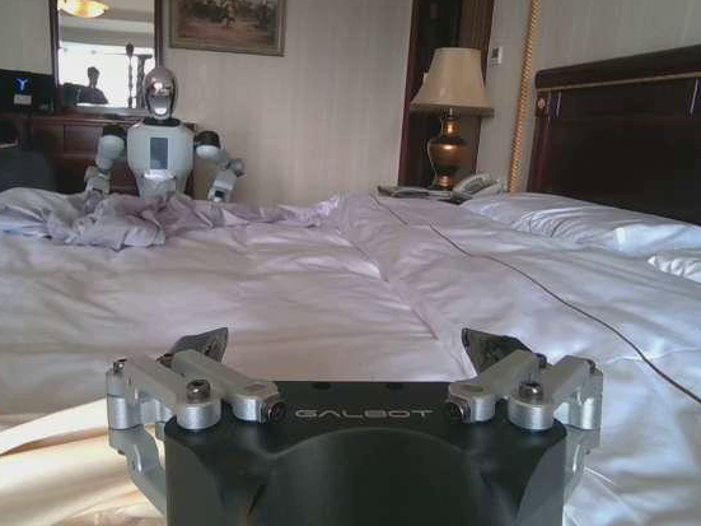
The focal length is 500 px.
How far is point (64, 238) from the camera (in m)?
1.09
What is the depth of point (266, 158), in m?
3.76
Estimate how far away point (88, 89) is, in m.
3.37
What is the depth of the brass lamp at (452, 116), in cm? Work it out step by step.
Actual span ~ 59.3 cm
Edges: (439, 48), (462, 162)
Apparent span = sqrt((462 - 439)**2 + (162 - 48)**2) = 116 px
Depth = focal length * actual span / apparent span = 500 * 59.3 / 116 = 255.6 cm
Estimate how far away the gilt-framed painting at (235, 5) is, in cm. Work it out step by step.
Actual span ~ 78.8 cm
Edges: (171, 0), (285, 9)
Apparent span = sqrt((285 - 171)**2 + (9 - 0)**2) = 114 px
Depth = focal length * actual span / apparent span = 500 * 78.8 / 114 = 345.6 cm
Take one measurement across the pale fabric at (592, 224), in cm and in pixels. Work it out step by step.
Actual span ~ 75.1 cm
Edges: (471, 200), (695, 246)
Apparent span = sqrt((695 - 471)**2 + (246 - 200)**2) = 229 px
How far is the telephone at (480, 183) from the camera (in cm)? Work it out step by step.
Actual span ~ 23.1 cm
Edges: (452, 188), (501, 181)
Apparent span = sqrt((501 - 452)**2 + (188 - 181)**2) = 49 px
Depth = focal length * actual span / apparent span = 500 * 23.1 / 49 = 235.7 cm
